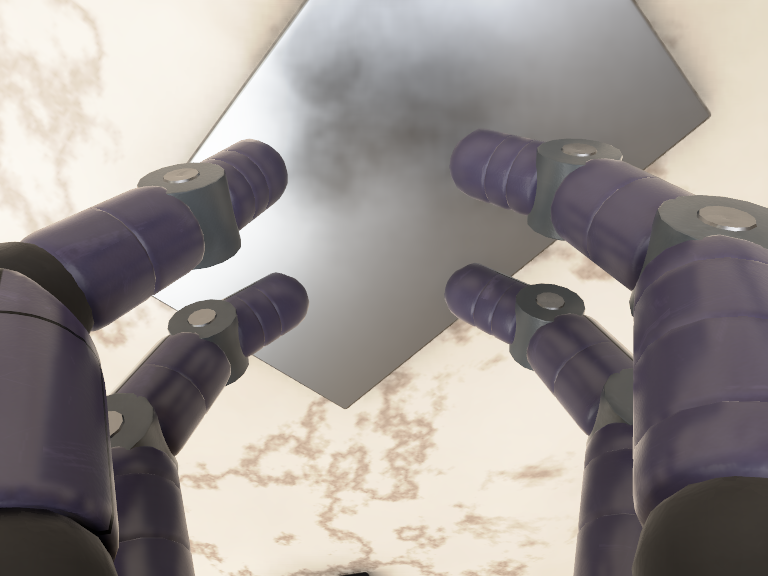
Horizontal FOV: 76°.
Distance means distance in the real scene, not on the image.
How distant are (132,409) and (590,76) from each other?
182mm

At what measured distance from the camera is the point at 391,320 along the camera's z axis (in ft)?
0.788

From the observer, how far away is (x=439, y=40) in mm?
171

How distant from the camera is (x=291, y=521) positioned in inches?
14.07

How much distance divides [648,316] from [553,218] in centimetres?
4.6

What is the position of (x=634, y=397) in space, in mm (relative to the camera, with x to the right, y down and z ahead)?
(34, 15, 66)

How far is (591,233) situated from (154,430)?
0.104m

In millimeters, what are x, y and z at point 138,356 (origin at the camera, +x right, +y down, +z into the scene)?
(-132, 37, 264)

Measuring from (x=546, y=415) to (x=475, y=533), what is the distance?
135mm

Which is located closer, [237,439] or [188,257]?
[188,257]

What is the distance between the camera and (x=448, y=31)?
0.169 m

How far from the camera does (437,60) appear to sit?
174 millimetres

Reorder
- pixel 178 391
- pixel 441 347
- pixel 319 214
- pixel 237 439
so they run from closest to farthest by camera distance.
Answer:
1. pixel 178 391
2. pixel 319 214
3. pixel 441 347
4. pixel 237 439

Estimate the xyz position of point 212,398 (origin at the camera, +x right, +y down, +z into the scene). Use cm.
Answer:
(-4.6, 3.0, 13.1)

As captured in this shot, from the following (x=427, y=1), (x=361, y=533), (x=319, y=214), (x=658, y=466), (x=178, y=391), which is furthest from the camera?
(x=361, y=533)

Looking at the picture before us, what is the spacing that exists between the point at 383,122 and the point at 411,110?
0.011 m

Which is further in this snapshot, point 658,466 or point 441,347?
point 441,347

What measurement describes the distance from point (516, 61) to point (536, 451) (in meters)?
0.243

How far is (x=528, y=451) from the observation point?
0.320 meters

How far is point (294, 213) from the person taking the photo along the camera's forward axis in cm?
20.6

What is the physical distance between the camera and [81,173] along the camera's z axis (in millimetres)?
206

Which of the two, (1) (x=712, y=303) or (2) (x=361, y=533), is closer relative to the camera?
(1) (x=712, y=303)

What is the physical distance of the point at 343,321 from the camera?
0.239m
